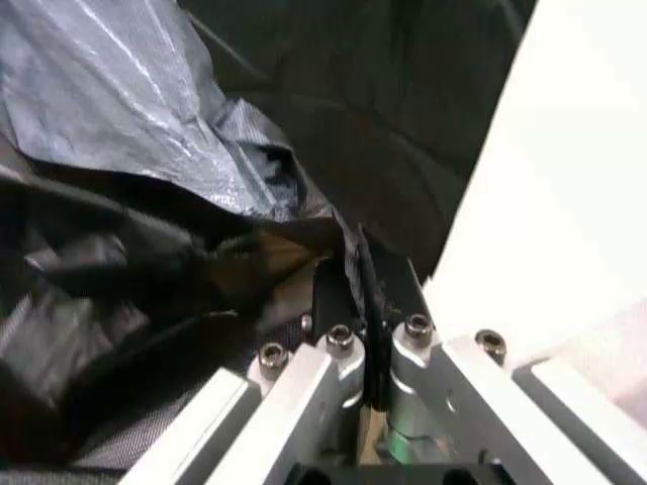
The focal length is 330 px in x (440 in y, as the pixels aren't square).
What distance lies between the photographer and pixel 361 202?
15.44 inches

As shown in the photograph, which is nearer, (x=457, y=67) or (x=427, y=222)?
(x=457, y=67)

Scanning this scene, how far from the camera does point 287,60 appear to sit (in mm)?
333

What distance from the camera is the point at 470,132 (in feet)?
0.931

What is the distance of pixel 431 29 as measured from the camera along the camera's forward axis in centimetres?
26.6

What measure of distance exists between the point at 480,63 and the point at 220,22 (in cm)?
23.5

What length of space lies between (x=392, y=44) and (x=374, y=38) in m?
0.018

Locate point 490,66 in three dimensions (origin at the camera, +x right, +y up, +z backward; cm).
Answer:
(13.4, 10.4, -25.3)

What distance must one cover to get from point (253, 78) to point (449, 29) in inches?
7.69

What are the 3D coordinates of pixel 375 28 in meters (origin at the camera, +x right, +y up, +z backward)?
(0.051, 0.145, -0.293)

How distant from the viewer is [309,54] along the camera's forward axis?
32.5 centimetres

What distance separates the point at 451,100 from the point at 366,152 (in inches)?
3.91

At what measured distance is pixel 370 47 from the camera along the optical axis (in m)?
0.301

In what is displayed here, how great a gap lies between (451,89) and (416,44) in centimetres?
4.1

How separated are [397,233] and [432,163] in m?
0.081

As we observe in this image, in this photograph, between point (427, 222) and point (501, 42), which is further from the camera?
point (427, 222)

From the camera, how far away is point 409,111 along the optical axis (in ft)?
1.003

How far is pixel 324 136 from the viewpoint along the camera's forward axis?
0.374m

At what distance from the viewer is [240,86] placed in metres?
0.353

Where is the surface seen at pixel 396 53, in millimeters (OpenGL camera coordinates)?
(70, 128, -291)
